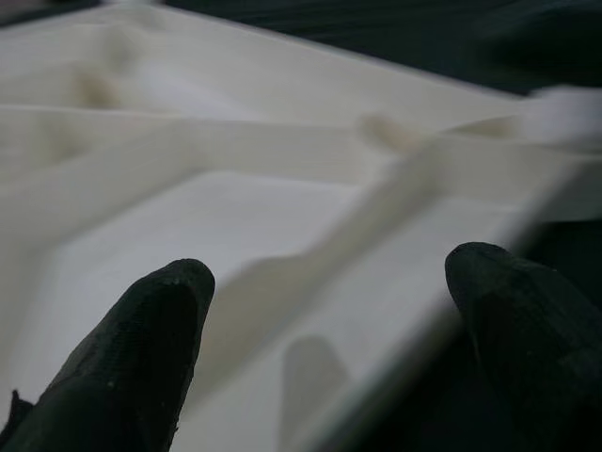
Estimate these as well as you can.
**Looking at this photo, is point (568, 348) farther from the camera than point (121, 201)? Format: JSON**
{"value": false}

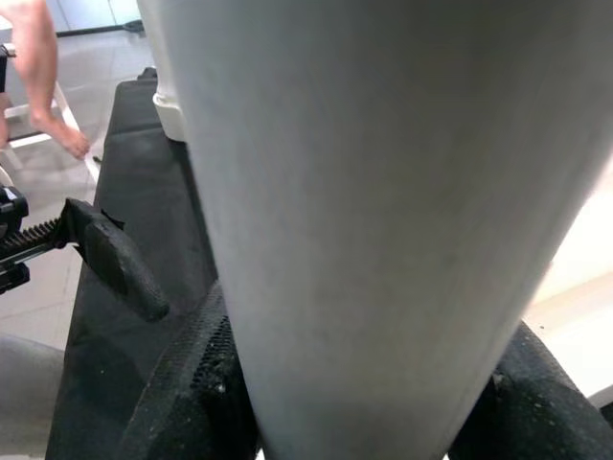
**Looking at this photo, is point (535, 80) farther from the camera than point (525, 330)? Format: JSON**
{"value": false}

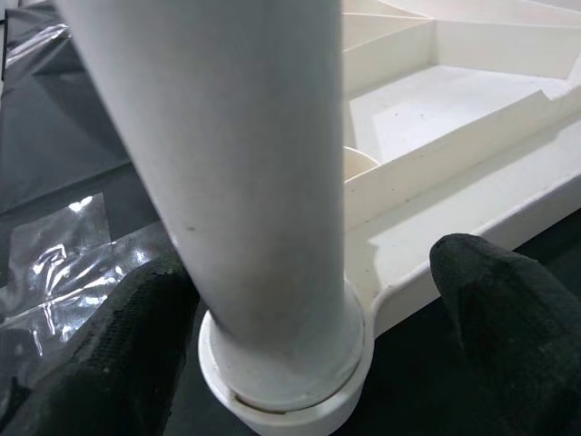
**Looking at this photo, is point (105, 172) farther from the camera than point (481, 209)? Format: JSON**
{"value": true}

